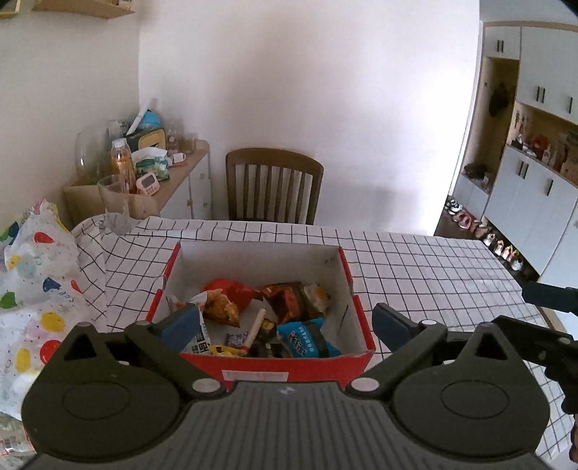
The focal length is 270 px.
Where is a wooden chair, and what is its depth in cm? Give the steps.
Position in the image: (275, 188)
Edges: (226, 182), (320, 188)
Apparent size = √((320 − 226)² + (188 − 182)²) = 94 px
True size ≈ 42.1 cm
Depth = focal length × true size ÷ apparent size = 270 × 42.1 ÷ 94 = 120.9 cm
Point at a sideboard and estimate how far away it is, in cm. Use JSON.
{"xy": [191, 158], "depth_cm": 99.4}
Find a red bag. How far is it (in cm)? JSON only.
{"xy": [231, 289], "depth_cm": 39.4}
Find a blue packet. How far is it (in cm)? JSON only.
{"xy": [305, 342], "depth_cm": 32.3}
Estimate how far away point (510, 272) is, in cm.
174.7
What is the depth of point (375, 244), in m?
0.626
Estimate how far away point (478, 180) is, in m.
2.244
